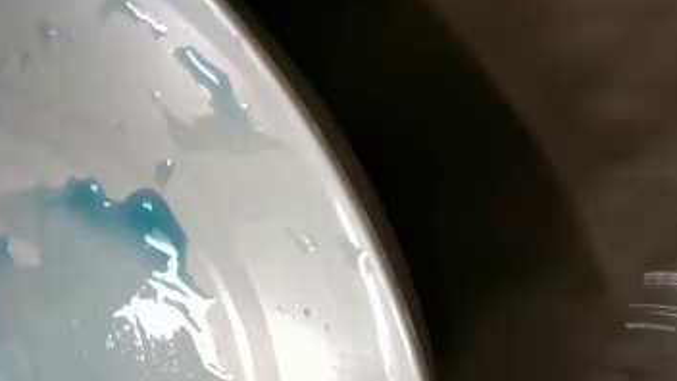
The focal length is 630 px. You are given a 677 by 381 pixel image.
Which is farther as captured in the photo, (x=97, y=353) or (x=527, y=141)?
(x=97, y=353)

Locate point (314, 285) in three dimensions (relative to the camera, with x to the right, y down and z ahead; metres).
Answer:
(-0.004, 0.016, 0.107)

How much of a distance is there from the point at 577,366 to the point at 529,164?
0.112 ft

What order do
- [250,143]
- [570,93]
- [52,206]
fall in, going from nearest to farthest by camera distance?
[570,93] < [250,143] < [52,206]

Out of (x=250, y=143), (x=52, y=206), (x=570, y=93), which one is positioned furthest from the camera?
(x=52, y=206)

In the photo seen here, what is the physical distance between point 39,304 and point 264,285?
54 mm

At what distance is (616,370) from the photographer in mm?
89

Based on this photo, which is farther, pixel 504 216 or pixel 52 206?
pixel 52 206

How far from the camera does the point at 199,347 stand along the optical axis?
0.123m

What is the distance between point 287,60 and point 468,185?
0.032 metres

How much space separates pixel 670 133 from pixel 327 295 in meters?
0.060

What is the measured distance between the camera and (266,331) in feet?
0.377

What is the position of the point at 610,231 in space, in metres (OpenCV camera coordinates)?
(0.037, 0.006, 0.080)

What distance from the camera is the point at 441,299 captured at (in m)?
0.098

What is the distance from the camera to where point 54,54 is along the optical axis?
11.5 centimetres

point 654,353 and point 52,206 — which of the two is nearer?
point 654,353

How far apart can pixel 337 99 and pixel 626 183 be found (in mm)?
42

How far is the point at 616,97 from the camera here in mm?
73

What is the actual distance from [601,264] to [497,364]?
26 millimetres

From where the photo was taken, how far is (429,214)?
0.093 m

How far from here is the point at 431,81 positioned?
84 millimetres

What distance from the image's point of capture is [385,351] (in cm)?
10.3

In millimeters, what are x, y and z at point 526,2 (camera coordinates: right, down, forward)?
(23, -23, 74)
